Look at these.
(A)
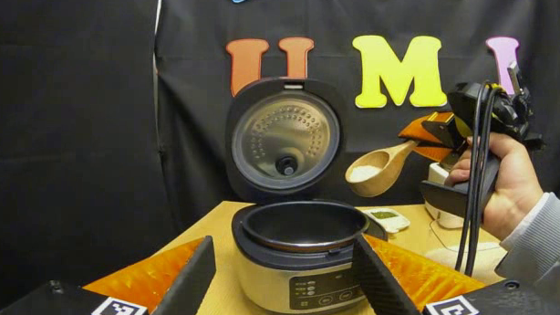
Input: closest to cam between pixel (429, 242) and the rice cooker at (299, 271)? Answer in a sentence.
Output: The nearer one is the rice cooker at (299, 271).
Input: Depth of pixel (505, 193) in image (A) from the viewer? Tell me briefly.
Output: Depth: 22.1 centimeters.
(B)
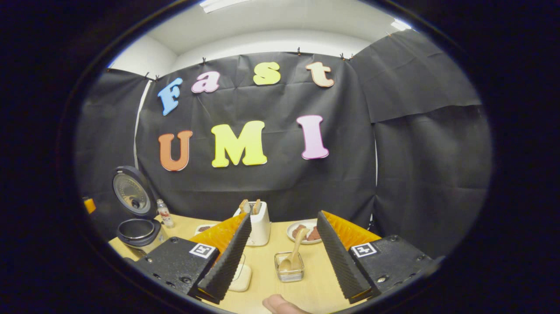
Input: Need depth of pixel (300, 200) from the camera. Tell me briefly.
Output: Approximately 83.6 centimeters.
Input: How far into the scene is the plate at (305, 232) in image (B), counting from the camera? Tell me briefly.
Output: 38.1 centimeters, roughly.
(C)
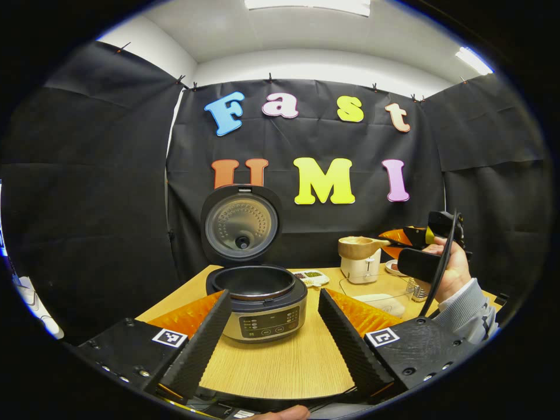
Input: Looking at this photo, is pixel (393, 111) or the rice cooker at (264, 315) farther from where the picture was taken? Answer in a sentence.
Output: The farther one is pixel (393, 111).
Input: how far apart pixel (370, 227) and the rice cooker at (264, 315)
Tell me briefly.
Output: Estimated: 81.7 centimeters.
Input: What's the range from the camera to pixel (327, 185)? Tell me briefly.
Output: About 94.5 centimeters from the camera.
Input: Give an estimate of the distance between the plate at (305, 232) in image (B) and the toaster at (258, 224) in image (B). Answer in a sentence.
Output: They're about 20.0 centimeters apart.
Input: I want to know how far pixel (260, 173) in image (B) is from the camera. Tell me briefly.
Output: Looks like 83.6 centimeters.
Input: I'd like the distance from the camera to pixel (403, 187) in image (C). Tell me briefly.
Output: About 89.0 centimeters.
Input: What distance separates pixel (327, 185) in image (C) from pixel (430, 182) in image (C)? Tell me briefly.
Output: About 67.1 centimeters, straight-line.
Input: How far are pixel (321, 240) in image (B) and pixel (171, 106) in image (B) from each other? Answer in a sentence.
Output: The distance is about 135.8 centimeters.
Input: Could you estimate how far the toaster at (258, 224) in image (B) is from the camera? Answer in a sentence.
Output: I'd estimate 49.0 centimeters.
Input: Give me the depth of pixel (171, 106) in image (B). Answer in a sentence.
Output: Pixel (171, 106) in image (B) sits about 75.2 centimeters away.
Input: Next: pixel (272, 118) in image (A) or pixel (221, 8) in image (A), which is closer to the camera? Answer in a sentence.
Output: Pixel (272, 118) in image (A) is closer.
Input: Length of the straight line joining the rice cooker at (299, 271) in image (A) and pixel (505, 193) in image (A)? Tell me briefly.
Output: Close to 24.7 centimeters.
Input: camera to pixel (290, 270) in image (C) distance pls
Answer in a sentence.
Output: The camera is 82.1 centimeters from pixel (290, 270) in image (C).
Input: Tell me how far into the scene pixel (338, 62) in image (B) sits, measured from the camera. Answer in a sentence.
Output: It's roughly 88.0 centimeters from the lens.
